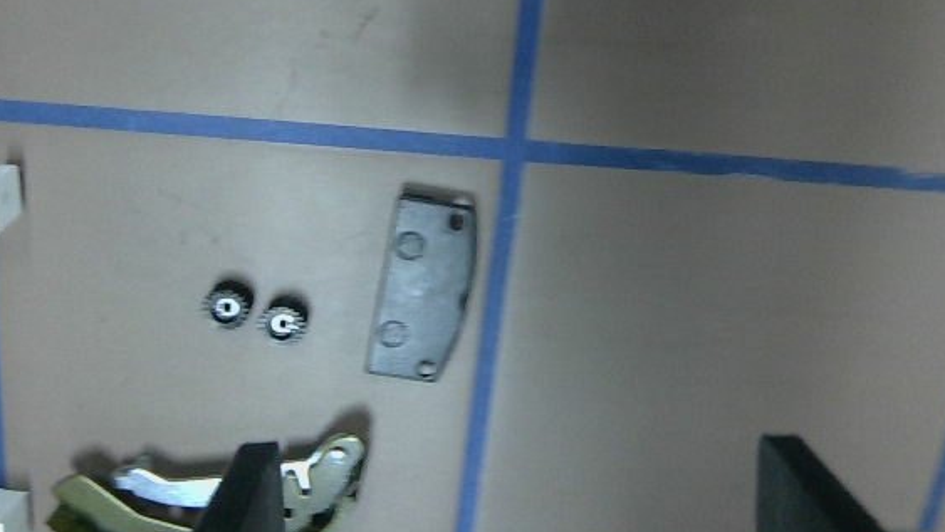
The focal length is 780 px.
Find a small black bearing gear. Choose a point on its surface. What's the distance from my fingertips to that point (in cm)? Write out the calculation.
Where the fingertips would meet: pixel (514, 455), depth ≈ 16.0 cm
Small black bearing gear: pixel (227, 302), depth ≈ 36.5 cm
Forward = object depth - fingertip depth = 36.5 - 16.0 = 20.5 cm
Right of the fingertips ≈ -11.9 cm
Down from the fingertips ≈ 0.2 cm
Distance = √(forward² + right² + down²) = √(20.5² + (-11.9)² + 0.2²) = 23.7 cm
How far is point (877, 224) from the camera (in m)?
0.358
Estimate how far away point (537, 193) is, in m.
0.354
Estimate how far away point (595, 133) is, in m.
0.347
